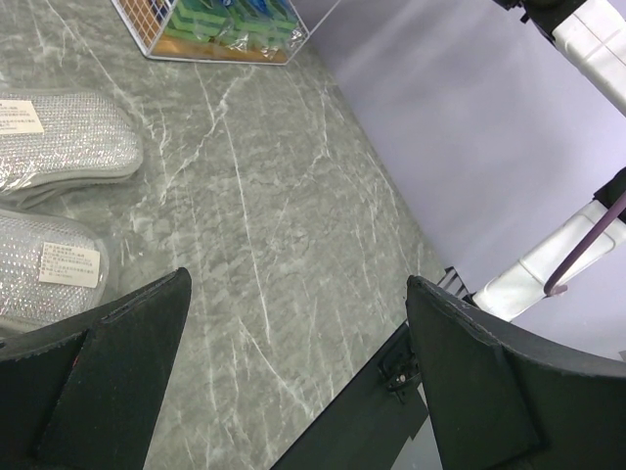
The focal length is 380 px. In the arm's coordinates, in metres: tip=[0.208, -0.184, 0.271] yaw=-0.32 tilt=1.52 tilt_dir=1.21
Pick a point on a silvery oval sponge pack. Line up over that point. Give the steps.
Silvery oval sponge pack: at (85, 142)
Where the gripper would land: (98, 397)
Error right in the picture ≈ -0.089 m
Error up in the picture ≈ 0.191 m
Picture right, in the arm's axes = (cos(yaw), sin(yaw)) = (cos(-0.32), sin(-0.32)) = (0.949, -0.315)
Picture up, in the arm's axes = (-sin(yaw), cos(yaw)) = (0.315, 0.949)
Move = error right * picture right + error up * picture up = -0.089 * (0.949, -0.315) + 0.191 * (0.315, 0.949) = (-0.024, 0.209) m
Target = tip + move = (0.208, -0.184) + (-0.024, 0.209) = (0.184, 0.025) m
Distance to move = sqrt((-0.024)^2 + 0.209^2) = 0.210 m
Lined up to begin with (within 0.02 m)? 0.210 >= 0.02, so no
